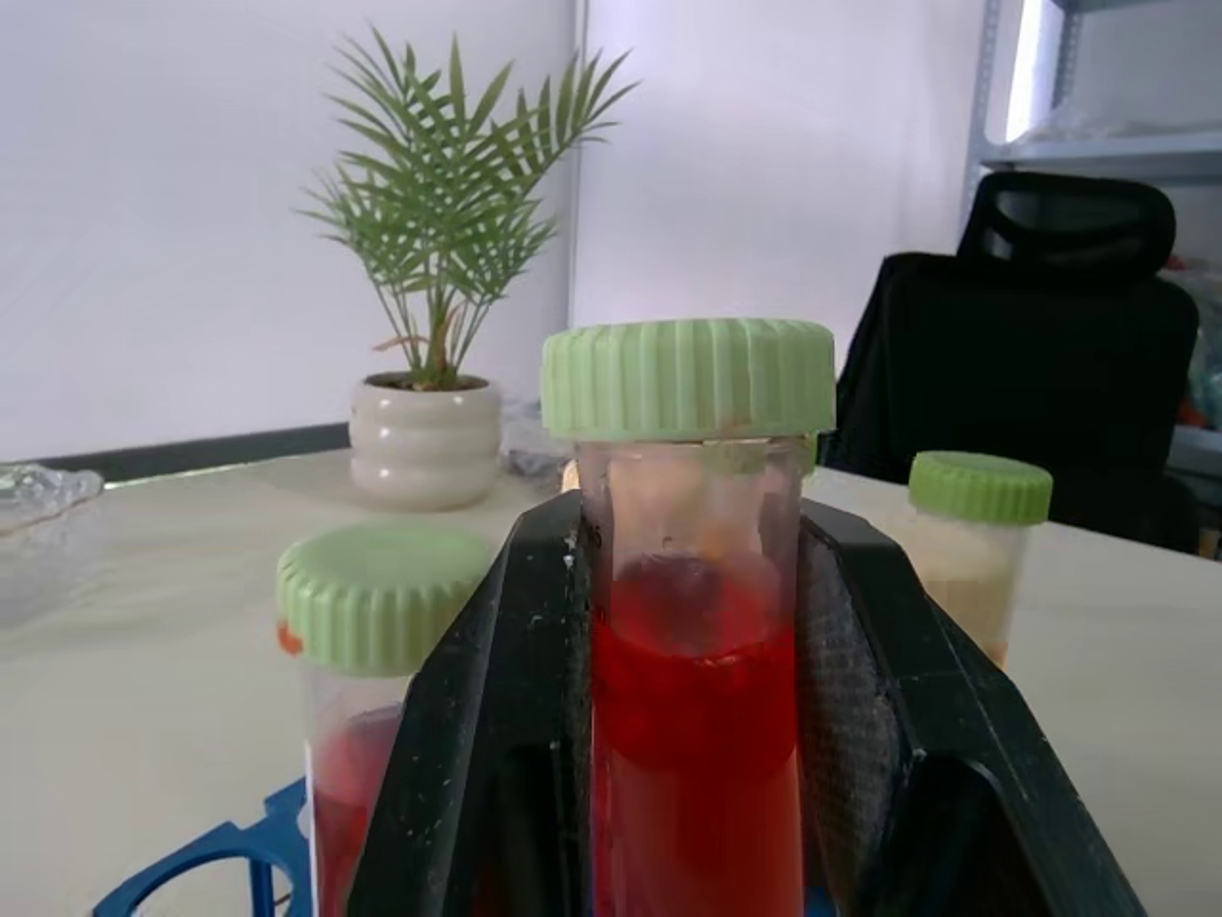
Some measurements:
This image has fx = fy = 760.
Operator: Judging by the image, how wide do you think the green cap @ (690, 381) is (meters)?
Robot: 0.012 m
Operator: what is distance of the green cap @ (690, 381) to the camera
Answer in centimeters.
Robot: 7.3 cm
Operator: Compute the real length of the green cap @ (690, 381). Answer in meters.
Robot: 0.032 m
